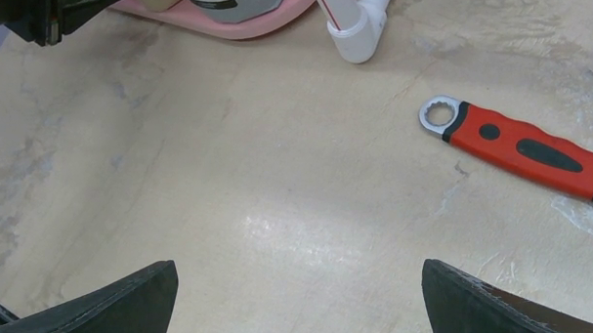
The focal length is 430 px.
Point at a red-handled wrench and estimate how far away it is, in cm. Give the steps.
Pixel: (506, 141)
Edge pixels: (560, 190), (579, 147)
Size in the image = √((579 − 560)² + (190 − 147)²) = 47 px
Real size ≈ 3.0 cm
Depth = focal length × real size ÷ size in the image = 430 × 3.0 ÷ 47 = 27.4 cm
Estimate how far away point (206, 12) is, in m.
0.406
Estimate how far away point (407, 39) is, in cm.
36.7
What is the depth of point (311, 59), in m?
0.399
